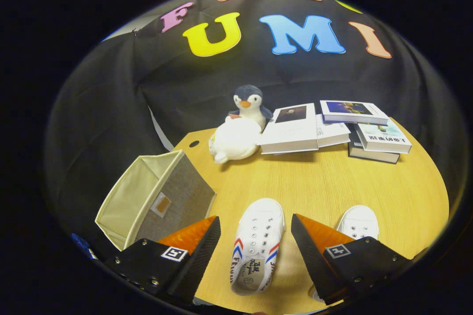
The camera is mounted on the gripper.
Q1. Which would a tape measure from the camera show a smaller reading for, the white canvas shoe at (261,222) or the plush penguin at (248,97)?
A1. the white canvas shoe

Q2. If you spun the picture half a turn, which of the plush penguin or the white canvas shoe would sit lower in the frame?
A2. the plush penguin

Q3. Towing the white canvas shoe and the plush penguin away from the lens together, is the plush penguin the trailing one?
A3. no

